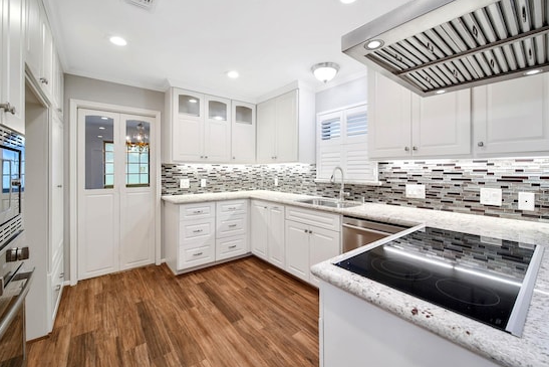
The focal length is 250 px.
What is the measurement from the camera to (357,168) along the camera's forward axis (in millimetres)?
2804

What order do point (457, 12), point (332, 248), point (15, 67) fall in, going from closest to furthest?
point (457, 12)
point (15, 67)
point (332, 248)

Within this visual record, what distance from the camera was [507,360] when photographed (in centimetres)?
48

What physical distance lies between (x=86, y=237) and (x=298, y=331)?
2.66m

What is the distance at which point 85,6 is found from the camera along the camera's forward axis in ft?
5.72

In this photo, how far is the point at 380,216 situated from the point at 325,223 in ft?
1.97

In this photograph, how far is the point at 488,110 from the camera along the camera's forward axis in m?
1.61

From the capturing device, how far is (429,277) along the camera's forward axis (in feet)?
2.78

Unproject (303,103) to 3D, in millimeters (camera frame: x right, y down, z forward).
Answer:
(401, -1088, 3237)

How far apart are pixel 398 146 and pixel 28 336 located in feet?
10.6

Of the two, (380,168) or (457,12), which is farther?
(380,168)

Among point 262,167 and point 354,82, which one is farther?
point 262,167

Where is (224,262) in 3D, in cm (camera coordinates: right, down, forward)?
(-67, 107, 342)

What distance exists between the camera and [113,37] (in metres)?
2.15

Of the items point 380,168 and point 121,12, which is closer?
point 121,12

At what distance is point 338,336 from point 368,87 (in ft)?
6.99

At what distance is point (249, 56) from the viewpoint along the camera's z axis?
2473 millimetres

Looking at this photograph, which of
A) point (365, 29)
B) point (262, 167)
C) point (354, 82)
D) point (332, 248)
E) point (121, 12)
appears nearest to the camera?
point (365, 29)

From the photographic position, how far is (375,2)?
1608 millimetres

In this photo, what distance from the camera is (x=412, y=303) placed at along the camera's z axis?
67cm

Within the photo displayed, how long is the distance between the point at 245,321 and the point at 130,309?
110cm

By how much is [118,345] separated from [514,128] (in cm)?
314

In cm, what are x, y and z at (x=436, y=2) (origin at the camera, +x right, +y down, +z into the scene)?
(51, -57, 72)
